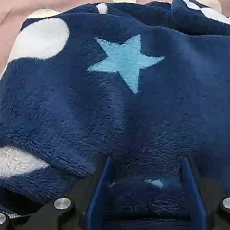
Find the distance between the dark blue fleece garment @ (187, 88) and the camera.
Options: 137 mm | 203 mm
137 mm
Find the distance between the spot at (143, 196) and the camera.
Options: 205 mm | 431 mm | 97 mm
97 mm
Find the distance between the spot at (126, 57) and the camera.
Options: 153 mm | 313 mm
153 mm
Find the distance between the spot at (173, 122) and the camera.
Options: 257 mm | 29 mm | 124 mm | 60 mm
124 mm
